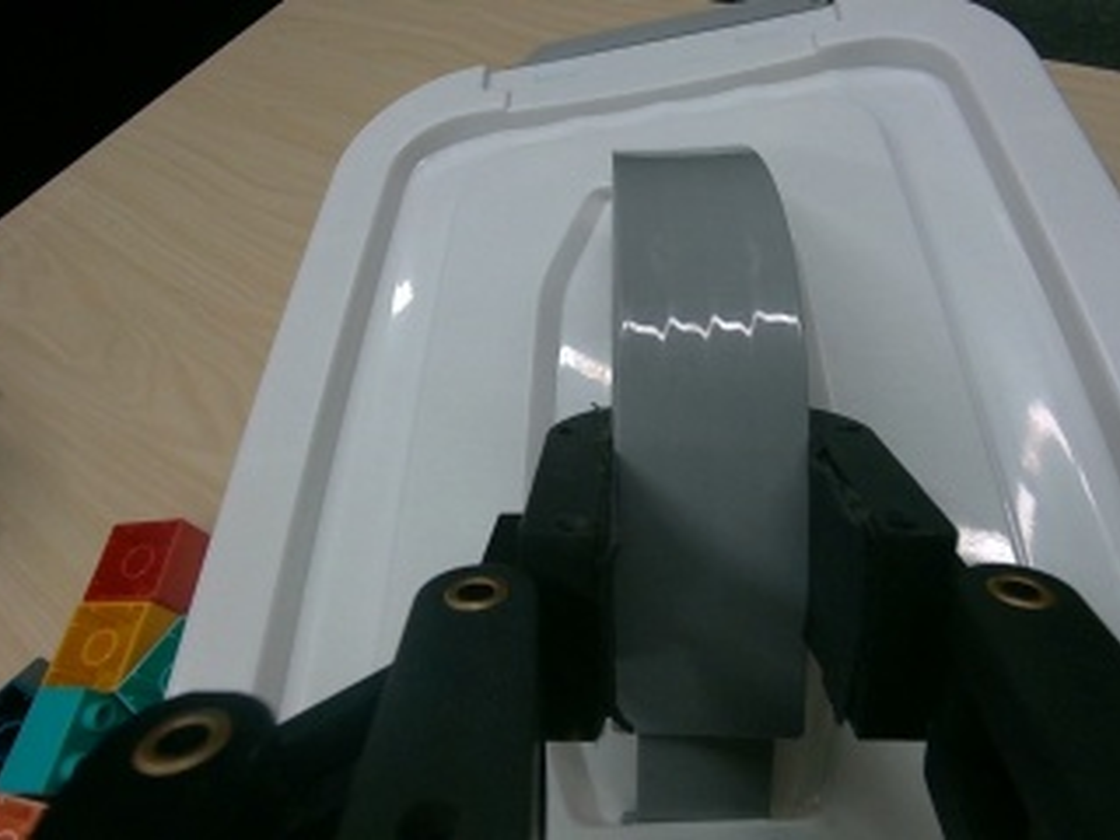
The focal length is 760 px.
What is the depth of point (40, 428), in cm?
36.8
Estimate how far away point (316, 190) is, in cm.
42.2
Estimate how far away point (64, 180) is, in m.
0.489
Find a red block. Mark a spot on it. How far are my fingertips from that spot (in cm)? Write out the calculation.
Where the fingertips would meet: pixel (696, 463), depth: about 11.2 cm
Red block: pixel (148, 565), depth: about 27.7 cm
Forward = object depth - fingertip depth = 27.7 - 11.2 = 16.5 cm
Right of the fingertips: about -18.7 cm
Down from the fingertips: about 4.7 cm
Total distance = sqrt(forward^2 + right^2 + down^2) = sqrt(16.5^2 + (-18.7)^2 + 4.7^2) = 25.4 cm
